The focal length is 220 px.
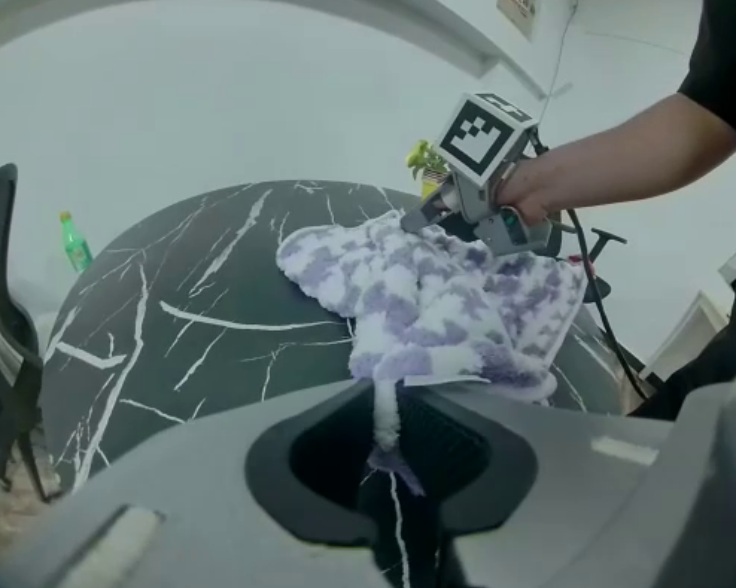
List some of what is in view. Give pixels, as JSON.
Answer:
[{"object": "green bottle", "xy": [75, 241]}]

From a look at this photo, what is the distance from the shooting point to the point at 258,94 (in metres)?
0.553

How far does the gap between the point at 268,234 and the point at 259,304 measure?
0.503ft

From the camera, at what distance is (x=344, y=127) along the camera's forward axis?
774 millimetres

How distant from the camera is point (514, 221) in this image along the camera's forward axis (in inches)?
7.92

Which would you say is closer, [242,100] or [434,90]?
[242,100]

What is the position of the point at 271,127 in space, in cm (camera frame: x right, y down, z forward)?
(-35.4, -58.9, 64.9)

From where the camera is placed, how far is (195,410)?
12.4 centimetres

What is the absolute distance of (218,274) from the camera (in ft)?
0.754

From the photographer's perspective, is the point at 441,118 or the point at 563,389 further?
the point at 441,118

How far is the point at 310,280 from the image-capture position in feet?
0.731

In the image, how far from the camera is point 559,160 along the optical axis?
147 mm

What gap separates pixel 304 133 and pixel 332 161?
0.553ft

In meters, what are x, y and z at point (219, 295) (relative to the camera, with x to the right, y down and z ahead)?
(-0.150, 0.004, 0.208)

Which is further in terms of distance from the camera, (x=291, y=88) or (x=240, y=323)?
(x=291, y=88)

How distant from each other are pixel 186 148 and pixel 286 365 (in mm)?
851

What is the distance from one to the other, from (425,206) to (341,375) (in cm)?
20.1

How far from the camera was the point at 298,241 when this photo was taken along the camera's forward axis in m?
0.243
